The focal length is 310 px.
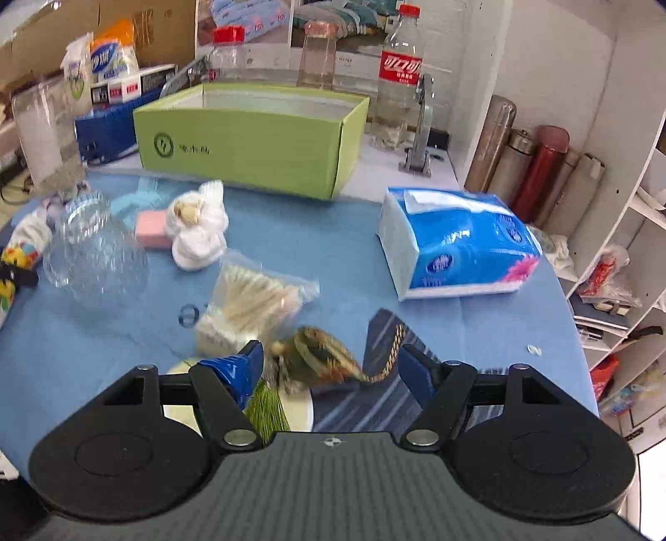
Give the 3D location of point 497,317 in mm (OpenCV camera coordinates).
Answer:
(150, 42, 255)

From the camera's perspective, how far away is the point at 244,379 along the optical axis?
3.84 inches

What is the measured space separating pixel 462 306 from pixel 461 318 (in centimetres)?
1.5

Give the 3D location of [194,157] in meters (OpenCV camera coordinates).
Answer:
(-0.167, -0.136, 0.328)

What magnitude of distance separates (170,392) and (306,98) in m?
0.428

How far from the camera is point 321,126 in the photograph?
10.58 inches

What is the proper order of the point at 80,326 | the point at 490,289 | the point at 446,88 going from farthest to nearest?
the point at 446,88, the point at 490,289, the point at 80,326

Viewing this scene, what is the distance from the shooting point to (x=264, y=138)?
0.959ft

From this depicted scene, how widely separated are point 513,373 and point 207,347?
0.180 metres

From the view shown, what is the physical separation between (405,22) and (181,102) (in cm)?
35.0

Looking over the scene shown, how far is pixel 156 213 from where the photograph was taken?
0.926 feet

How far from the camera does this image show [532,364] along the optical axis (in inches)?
8.62

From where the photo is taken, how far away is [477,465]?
45mm

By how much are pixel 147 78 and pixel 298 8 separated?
30.1 centimetres

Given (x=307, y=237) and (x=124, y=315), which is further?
(x=307, y=237)

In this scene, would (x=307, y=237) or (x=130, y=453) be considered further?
(x=307, y=237)

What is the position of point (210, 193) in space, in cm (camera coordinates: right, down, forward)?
(-11.5, -7.3, 26.8)

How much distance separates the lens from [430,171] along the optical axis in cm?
41.8

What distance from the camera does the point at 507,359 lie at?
8.76 inches

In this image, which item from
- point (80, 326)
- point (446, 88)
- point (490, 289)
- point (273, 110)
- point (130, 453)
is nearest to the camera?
point (130, 453)

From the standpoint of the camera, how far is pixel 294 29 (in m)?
0.446

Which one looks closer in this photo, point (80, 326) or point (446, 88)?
point (80, 326)

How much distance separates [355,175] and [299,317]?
22.5 centimetres
